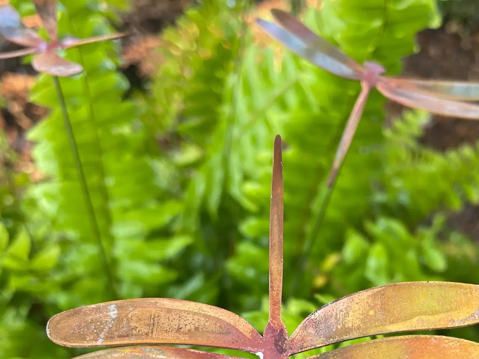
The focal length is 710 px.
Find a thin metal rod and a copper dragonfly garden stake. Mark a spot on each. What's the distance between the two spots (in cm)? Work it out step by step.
Thin metal rod: pixel (85, 185), depth ≈ 28.6 cm
Copper dragonfly garden stake: pixel (274, 344), depth ≈ 17.0 cm
Gap in the image plane ≈ 9.6 cm
Depth gap = 28.6 - 17.0 = 11.6 cm
Straight-line distance = √(gap in the image plane² + depth gap²) = √(9.6² + 11.6²) = 15.1 cm
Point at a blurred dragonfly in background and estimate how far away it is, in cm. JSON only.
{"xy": [375, 78], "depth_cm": 23.4}
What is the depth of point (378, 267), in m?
0.378
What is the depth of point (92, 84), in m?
0.337
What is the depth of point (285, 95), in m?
0.401
